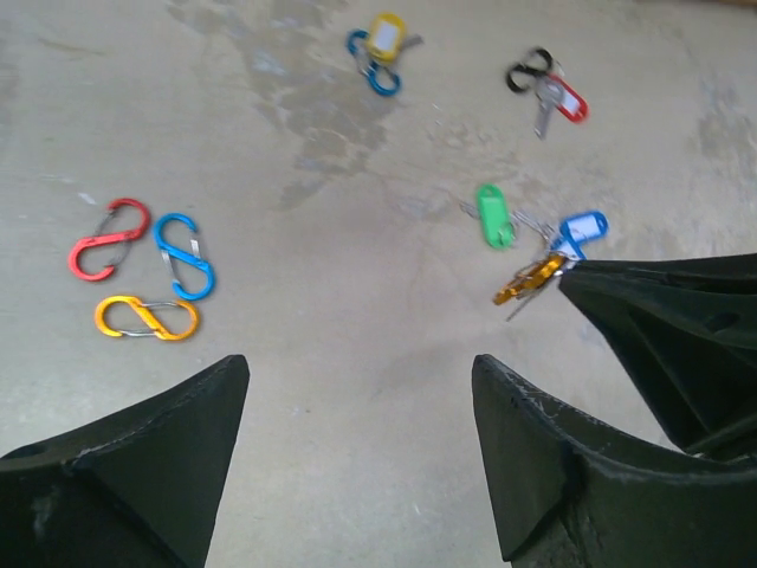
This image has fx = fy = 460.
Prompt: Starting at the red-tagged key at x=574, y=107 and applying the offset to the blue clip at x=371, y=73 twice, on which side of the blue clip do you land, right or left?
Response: left

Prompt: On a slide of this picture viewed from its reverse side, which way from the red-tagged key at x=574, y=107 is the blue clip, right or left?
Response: right

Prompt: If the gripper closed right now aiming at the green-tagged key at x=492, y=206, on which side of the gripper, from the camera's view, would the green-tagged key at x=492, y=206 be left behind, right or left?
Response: right

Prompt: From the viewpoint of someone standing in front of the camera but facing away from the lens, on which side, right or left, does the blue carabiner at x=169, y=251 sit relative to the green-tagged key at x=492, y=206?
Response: left

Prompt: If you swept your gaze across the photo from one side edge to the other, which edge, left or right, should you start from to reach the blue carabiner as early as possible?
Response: left

